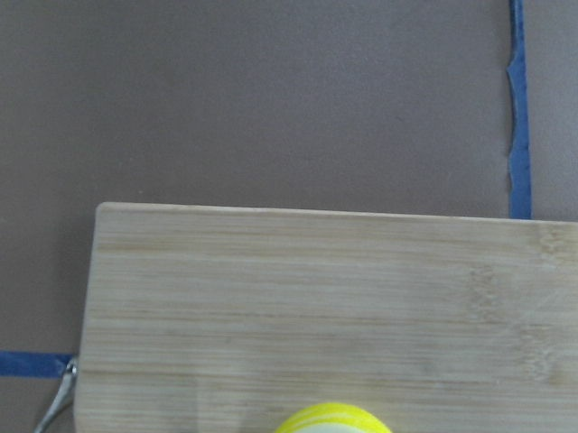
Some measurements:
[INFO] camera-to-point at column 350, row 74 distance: 20.1 centimeters
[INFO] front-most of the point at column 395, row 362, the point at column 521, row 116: the point at column 395, row 362
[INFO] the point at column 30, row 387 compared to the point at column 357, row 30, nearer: the point at column 30, row 387
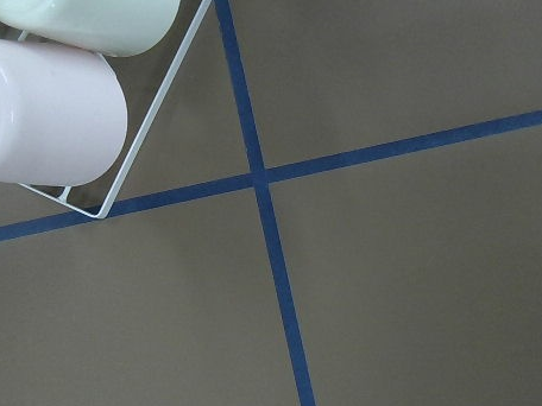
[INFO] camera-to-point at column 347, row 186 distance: 37.9 centimeters
